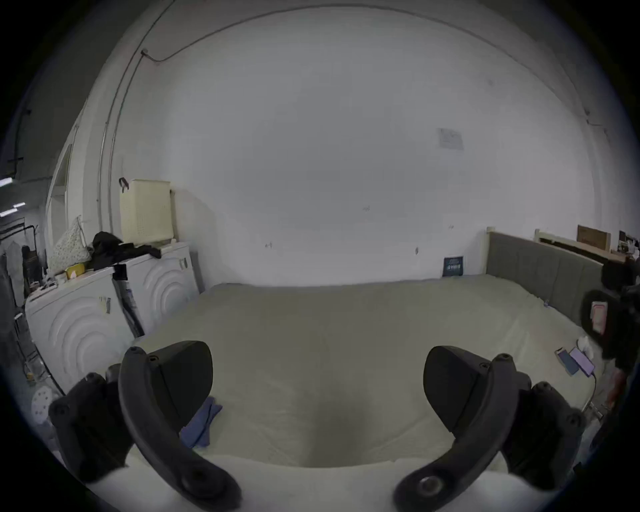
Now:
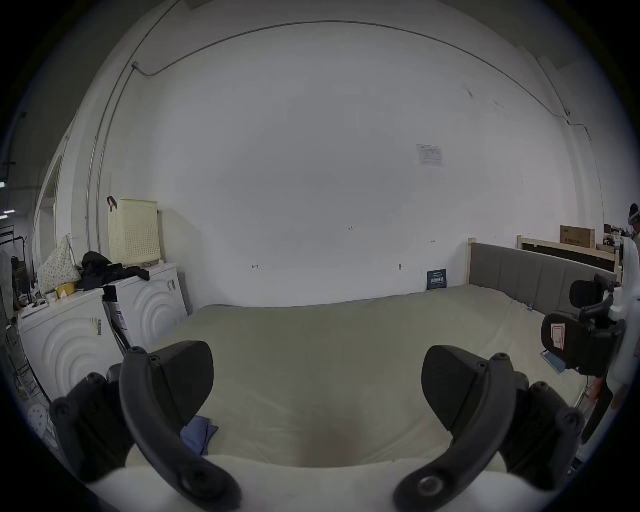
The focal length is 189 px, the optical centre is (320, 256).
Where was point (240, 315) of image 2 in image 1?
[251, 295]
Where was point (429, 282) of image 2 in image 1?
[446, 269]
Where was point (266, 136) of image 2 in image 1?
[281, 115]
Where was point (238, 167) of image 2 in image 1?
[252, 145]
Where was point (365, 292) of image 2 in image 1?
[379, 276]
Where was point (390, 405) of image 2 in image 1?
[400, 395]
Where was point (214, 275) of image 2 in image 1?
[227, 254]
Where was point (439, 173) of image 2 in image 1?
[460, 158]
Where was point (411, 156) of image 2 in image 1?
[431, 139]
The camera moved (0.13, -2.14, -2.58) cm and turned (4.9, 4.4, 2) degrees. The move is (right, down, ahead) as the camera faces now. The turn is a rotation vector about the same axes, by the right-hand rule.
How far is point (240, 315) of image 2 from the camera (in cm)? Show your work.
Match in image 1: (251, 295)
Lens distortion: too large to triangulate
Depth by eye ≈ 101.7 cm
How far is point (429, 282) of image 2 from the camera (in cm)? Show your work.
Match in image 1: (446, 269)
Lens distortion: too large to triangulate
Depth by eye ≈ 121.6 cm
